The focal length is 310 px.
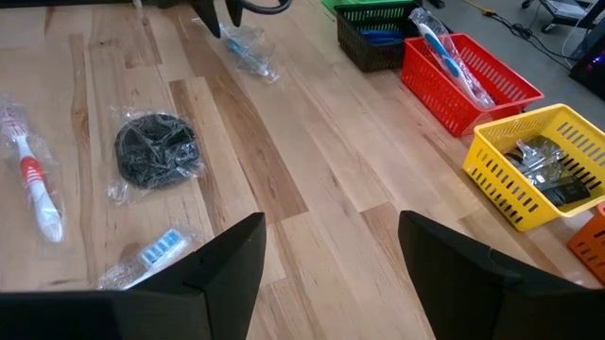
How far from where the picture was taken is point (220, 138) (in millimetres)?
332

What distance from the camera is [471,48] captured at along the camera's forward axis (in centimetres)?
43.6

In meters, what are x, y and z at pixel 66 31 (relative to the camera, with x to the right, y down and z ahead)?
(-0.334, -0.190, 0.416)

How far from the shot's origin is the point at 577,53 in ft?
8.104

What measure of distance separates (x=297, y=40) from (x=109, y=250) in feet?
1.278

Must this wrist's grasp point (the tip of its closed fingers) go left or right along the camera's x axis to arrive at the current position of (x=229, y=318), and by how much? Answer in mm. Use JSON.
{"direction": "left", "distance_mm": 29}

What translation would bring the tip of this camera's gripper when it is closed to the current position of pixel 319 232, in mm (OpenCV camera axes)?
(-1, 39, 168)

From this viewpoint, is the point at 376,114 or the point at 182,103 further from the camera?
the point at 376,114

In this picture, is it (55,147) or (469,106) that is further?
(469,106)

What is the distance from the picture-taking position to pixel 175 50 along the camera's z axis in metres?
0.423

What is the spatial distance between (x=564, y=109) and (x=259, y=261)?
0.422 meters

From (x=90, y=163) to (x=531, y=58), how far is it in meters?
3.079

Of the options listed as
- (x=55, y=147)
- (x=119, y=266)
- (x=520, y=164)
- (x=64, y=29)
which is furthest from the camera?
(x=64, y=29)

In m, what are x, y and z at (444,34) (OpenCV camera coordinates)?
(0.180, -0.179, 0.401)

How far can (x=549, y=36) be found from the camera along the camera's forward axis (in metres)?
2.765

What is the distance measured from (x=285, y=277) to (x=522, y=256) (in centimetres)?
22.7

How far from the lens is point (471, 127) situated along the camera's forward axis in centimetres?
36.6

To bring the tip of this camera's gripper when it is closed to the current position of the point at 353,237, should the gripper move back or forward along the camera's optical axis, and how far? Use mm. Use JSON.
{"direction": "forward", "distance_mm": 170}

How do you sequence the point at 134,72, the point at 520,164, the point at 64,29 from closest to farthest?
the point at 520,164 → the point at 134,72 → the point at 64,29

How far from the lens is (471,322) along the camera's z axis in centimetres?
6.8

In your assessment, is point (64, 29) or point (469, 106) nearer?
point (469, 106)

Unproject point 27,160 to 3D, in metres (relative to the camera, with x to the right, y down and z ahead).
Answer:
(-0.253, -0.008, 0.272)

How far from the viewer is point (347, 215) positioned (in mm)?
293

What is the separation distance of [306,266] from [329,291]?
0.088 feet

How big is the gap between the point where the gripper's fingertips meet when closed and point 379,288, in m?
0.172

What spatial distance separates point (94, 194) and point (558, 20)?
12.372 feet

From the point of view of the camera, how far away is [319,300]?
24.0 cm
